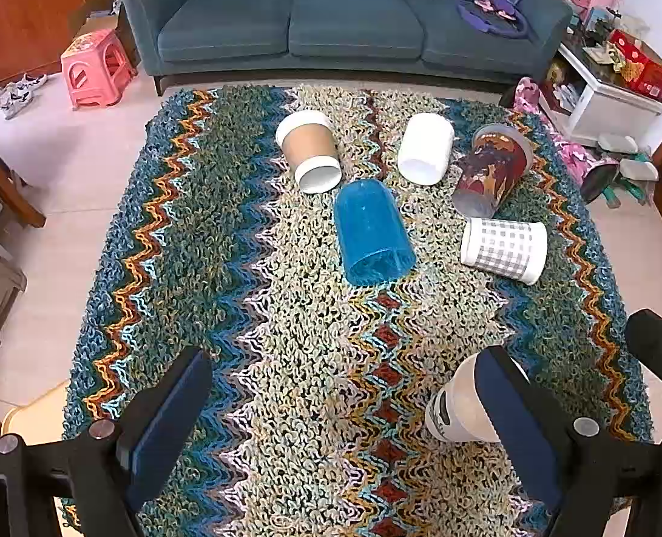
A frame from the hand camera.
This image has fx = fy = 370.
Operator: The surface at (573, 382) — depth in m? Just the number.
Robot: 0.326
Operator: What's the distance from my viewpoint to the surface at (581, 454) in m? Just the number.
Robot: 0.062
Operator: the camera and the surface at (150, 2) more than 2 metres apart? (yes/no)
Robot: No.
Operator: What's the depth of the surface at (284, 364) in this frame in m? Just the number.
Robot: 0.332
